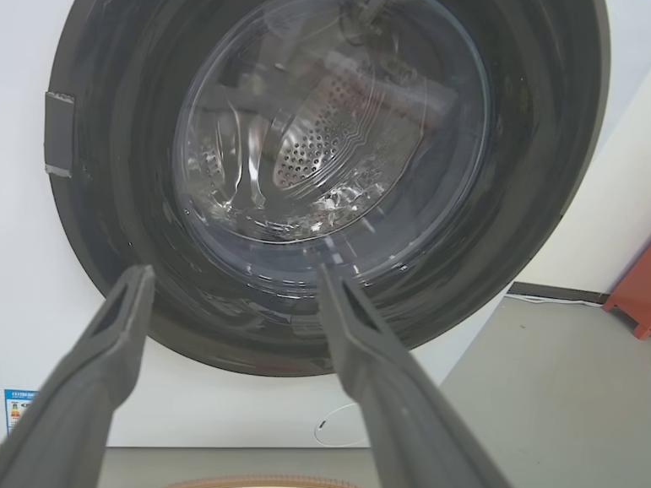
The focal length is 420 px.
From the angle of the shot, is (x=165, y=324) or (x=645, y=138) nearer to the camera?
(x=165, y=324)

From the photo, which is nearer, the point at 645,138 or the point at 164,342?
the point at 164,342

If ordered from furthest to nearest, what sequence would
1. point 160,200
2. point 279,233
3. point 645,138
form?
1. point 645,138
2. point 279,233
3. point 160,200

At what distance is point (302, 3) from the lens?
0.987 feet

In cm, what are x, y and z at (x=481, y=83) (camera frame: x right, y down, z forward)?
(13.6, -14.4, 38.7)

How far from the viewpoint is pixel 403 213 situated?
1.539 ft

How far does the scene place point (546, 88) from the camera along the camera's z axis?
38.4 cm

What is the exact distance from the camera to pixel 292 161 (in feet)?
1.33

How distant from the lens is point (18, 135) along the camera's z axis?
271 mm

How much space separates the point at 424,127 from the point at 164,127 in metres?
0.26

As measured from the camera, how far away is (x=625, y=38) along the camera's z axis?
1.366ft

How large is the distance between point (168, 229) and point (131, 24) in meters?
0.18

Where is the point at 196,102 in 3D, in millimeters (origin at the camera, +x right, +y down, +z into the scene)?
(-106, -117, 317)

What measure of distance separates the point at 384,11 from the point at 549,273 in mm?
1055

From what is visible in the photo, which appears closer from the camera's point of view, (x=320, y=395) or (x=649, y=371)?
(x=320, y=395)

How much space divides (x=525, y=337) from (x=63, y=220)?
3.587 ft

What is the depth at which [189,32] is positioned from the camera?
27.3 centimetres

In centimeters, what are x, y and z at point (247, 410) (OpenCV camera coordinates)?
(-10.6, 22.5, 55.1)

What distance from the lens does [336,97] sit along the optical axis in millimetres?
381

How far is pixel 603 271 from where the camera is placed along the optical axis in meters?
1.26

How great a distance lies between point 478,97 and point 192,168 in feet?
0.88

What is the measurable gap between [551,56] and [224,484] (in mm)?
503

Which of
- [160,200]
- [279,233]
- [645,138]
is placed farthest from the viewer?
[645,138]
